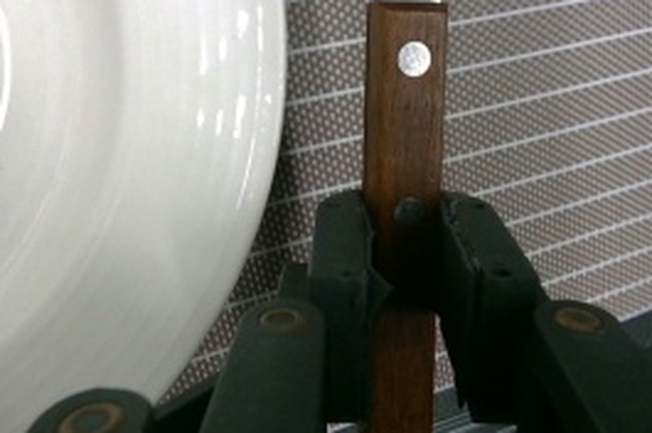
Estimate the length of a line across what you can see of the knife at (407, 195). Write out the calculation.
Physical size ≈ 1.3 cm
Edges: (364, 194), (438, 196)
Size in the image = √((438 − 364)² + (196 − 194)²) = 74 px
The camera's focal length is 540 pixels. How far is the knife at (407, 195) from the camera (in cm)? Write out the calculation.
Distance from the camera = focal length × physical size / size in the image = 540 × 1.3 / 74 = 9.5 cm
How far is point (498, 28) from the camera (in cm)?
15.3
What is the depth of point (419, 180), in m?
0.09
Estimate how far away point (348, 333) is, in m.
0.07
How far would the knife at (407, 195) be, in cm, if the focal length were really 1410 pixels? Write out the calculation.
Distance from the camera = focal length × physical size / size in the image = 1410 × 1.3 / 74 = 24.8 cm
